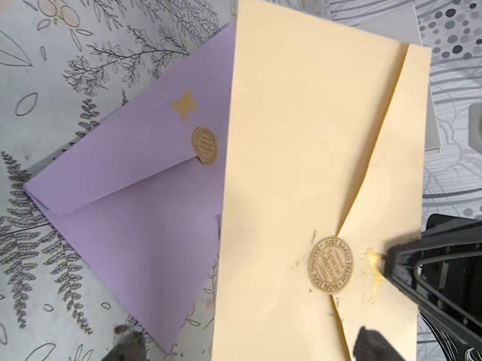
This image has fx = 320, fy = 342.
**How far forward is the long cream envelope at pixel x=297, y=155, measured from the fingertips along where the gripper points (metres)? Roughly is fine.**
0.07 m

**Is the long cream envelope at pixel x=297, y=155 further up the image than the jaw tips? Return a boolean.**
true

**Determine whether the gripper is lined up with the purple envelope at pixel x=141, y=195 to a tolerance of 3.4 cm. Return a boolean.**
false

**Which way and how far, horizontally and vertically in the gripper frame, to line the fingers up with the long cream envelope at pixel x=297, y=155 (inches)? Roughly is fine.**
right 1 in / up 1 in

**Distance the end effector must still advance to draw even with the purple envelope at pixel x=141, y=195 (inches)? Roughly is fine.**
3 in

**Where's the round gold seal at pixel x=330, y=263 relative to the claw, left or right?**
right

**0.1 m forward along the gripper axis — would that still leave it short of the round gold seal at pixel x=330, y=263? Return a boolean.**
false

